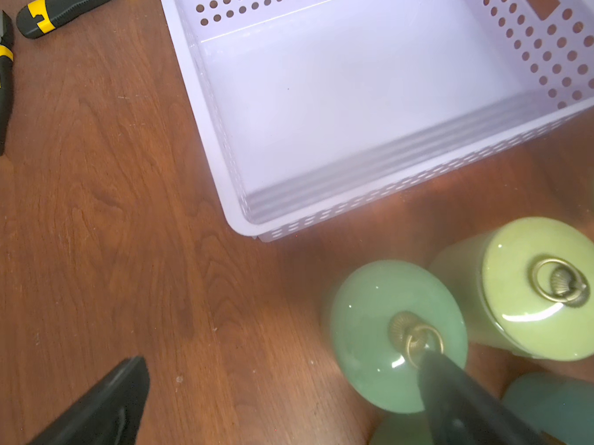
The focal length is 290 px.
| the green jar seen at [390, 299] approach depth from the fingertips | 7 cm. |
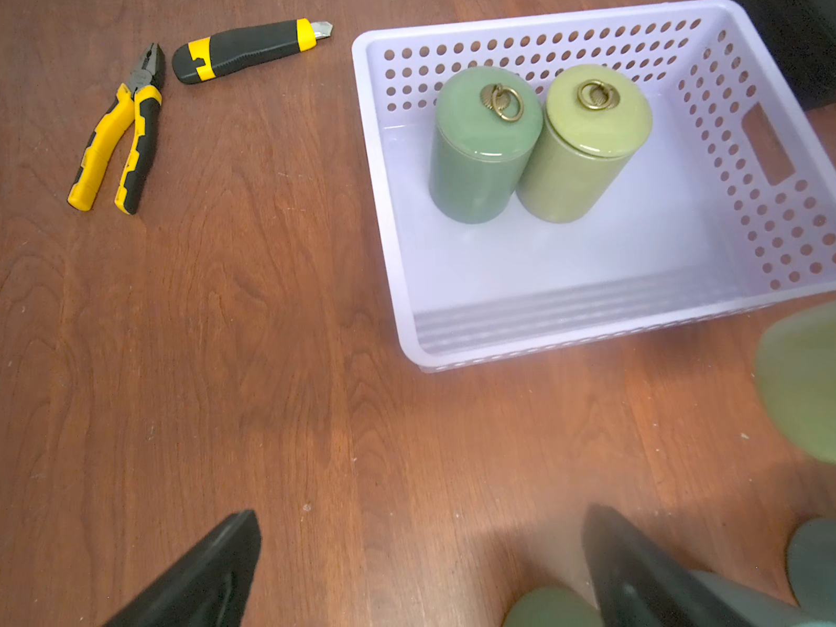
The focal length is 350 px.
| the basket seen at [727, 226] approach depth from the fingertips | 28 cm. |
